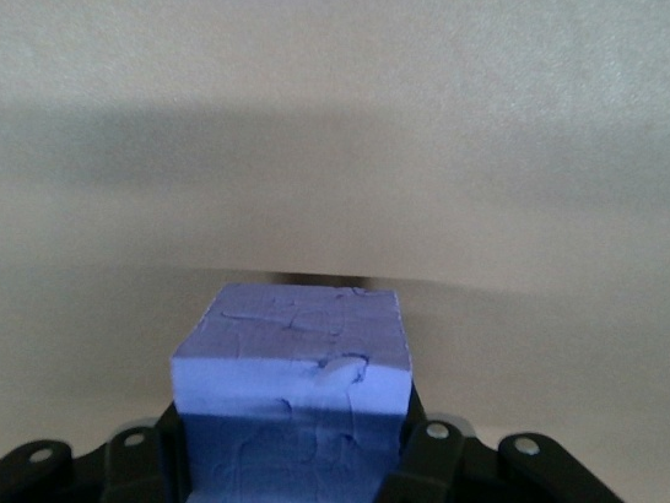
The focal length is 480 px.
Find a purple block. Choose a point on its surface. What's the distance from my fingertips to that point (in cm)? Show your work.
Where the fingertips would meet: pixel (301, 383), depth ≈ 16.4 cm
Purple block: pixel (293, 374), depth ≈ 11.7 cm
Forward = object depth - fingertip depth = 11.7 - 16.4 = -4.7 cm
Right of the fingertips ≈ 0.1 cm
Down from the fingertips ≈ -1.9 cm
Straight-line distance = √(forward² + right² + down²) = √((-4.7)² + 0.1² + (-1.9)²) = 5.1 cm
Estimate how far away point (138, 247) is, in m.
0.19
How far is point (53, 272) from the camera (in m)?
0.20
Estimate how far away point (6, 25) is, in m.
0.18
